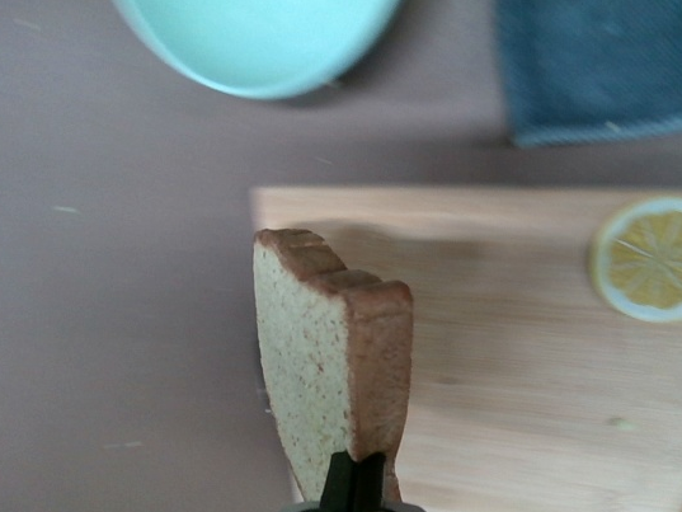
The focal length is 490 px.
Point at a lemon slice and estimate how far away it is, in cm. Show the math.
Location: (666, 253)
Edge pixels: (664, 197), (664, 320)
Apparent span = 320 - 197 = 123 px
Real span ≈ 5.8 cm
Distance = focal length * real span / apparent span = 490 * 5.8 / 123 = 23.1 cm
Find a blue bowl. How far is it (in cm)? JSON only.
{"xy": [245, 43], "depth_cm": 23.0}
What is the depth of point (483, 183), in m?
0.241
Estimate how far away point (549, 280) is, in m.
0.242
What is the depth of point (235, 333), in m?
0.322
